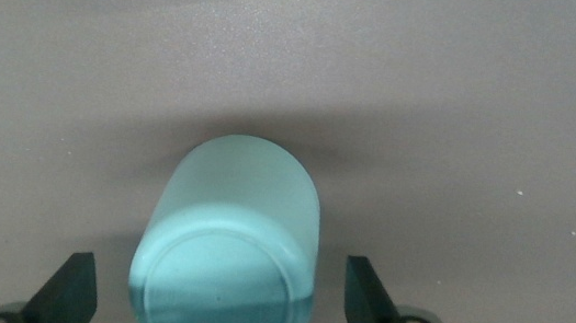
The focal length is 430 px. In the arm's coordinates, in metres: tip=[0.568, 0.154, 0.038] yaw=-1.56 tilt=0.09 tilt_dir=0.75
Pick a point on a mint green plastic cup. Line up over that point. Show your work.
Mint green plastic cup: at (225, 258)
Going straight down, the gripper lands at: (224, 266)
Error right in the image ~ 0.005 m
Error up in the image ~ 0.020 m
Image right, in the arm's axes = (cos(yaw), sin(yaw)) = (cos(-1.56), sin(-1.56)) = (0.011, -1.000)
Image up, in the arm's axes = (-sin(yaw), cos(yaw)) = (1.000, 0.011)
Move = error right * image right + error up * image up = 0.005 * (0.011, -1.000) + 0.020 * (1.000, 0.011) = (0.020, -0.005) m
Target = tip + move = (0.568, 0.154) + (0.020, -0.005) = (0.588, 0.149) m
Distance to move = sqrt(0.020**2 + (-0.005)**2) = 0.021 m
Lined up to begin with (within 0.02 m)? 0.021 >= 0.02, so no
